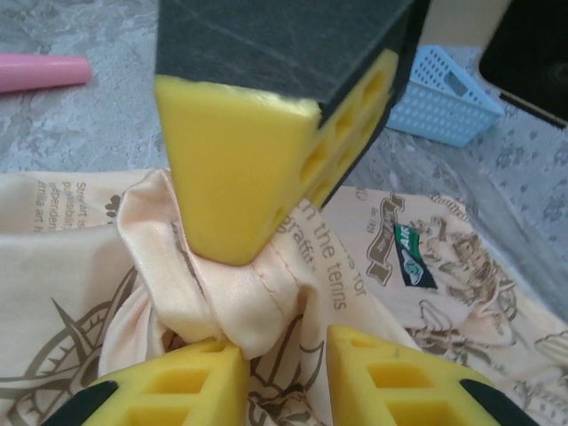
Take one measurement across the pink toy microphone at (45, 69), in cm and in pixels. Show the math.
Physical span ≈ 2.5 cm
Edges: (45, 55), (45, 87)
Span in the image = 87 − 55 = 32 px
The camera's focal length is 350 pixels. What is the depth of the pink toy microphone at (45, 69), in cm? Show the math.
Distance = focal length × physical span / span in the image = 350 × 2.5 / 32 = 27.3 cm
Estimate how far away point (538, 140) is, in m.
0.549
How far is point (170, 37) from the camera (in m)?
0.069
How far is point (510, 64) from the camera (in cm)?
9.8
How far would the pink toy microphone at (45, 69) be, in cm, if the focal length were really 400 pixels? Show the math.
Distance = focal length × physical span / span in the image = 400 × 2.5 / 32 = 31.2 cm
